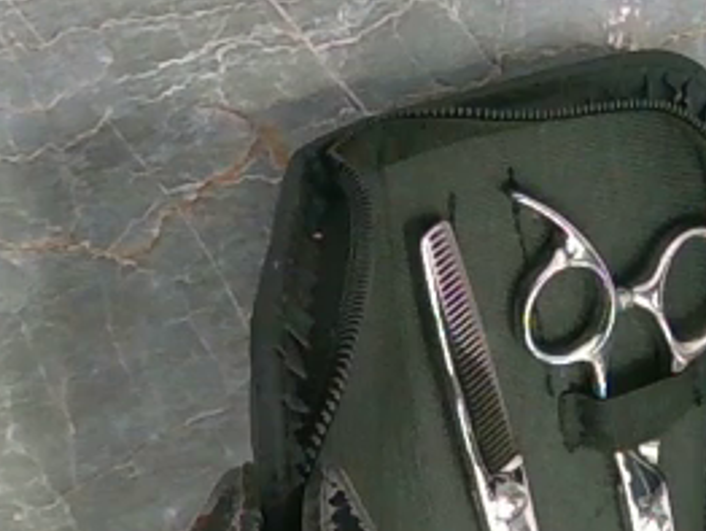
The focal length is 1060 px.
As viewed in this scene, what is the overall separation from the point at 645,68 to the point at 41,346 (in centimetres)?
14.3

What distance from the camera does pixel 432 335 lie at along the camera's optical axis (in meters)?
0.23

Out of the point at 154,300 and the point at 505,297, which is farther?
the point at 505,297

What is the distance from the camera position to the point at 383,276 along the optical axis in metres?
0.22

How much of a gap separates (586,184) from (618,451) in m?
0.07

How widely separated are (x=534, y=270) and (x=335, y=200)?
57 millimetres

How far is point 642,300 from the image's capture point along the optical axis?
25.4 centimetres

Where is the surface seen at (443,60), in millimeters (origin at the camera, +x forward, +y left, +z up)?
(226, -19, 42)

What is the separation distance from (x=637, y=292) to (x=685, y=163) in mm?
32

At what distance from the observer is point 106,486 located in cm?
22.4

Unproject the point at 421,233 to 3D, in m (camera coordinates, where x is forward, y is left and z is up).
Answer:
(0.228, -0.014, 0.007)

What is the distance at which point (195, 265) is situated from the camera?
219 millimetres

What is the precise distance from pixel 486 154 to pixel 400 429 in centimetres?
6.3

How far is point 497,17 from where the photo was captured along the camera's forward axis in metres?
0.23

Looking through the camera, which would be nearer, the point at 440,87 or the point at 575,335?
the point at 440,87

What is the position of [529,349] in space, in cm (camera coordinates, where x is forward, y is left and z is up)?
(24.4, -4.0, -2.0)

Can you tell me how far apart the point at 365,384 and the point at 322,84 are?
63 mm

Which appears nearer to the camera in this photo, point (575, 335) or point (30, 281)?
point (30, 281)

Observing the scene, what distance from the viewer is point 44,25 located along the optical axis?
0.20 metres

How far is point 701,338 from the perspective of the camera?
262 millimetres

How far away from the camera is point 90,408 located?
0.716 ft
